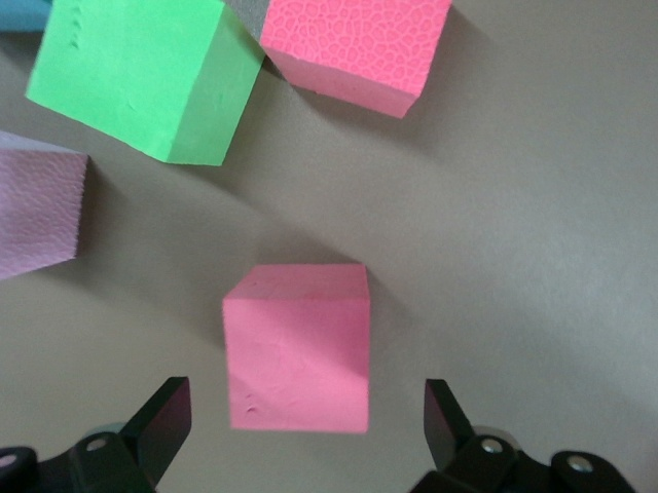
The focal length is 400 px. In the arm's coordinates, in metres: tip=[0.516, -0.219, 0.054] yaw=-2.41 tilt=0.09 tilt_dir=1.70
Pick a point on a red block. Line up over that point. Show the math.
Red block: pixel (298, 347)
Going straight down, the gripper lands at: (307, 399)
Gap right in the image ≈ -0.003 m
Gap up in the image ≈ 0.023 m
Image right, in the arm's axes = (cos(yaw), sin(yaw)) = (cos(-2.41), sin(-2.41)) = (-0.744, -0.668)
Image up, in the arm's axes = (-sin(yaw), cos(yaw)) = (0.668, -0.744)
Move = gap right * image right + gap up * image up = -0.003 * (-0.744, -0.668) + 0.023 * (0.668, -0.744) = (0.018, -0.015) m
New position = tip + move = (0.516, -0.219) + (0.018, -0.015) = (0.534, -0.234) m
Length of the move = sqrt(0.018^2 + (-0.015)^2) = 0.023 m
Already lined up (within 0.02 m)? 0.023 >= 0.02, so no
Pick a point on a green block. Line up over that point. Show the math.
Green block: pixel (135, 77)
Going straight down, the gripper lands at: (307, 399)
Gap right in the image ≈ -0.061 m
Gap up in the image ≈ 0.128 m
Image right, in the arm's axes = (cos(yaw), sin(yaw)) = (cos(-2.41), sin(-2.41)) = (-0.744, -0.668)
Image up, in the arm's axes = (-sin(yaw), cos(yaw)) = (0.668, -0.744)
Move = gap right * image right + gap up * image up = -0.061 * (-0.744, -0.668) + 0.128 * (0.668, -0.744) = (0.131, -0.054) m
New position = tip + move = (0.516, -0.219) + (0.131, -0.054) = (0.647, -0.273) m
Length of the move = sqrt(0.131^2 + (-0.054)^2) = 0.142 m
Already lined up (within 0.02 m)? 0.142 >= 0.02, so no
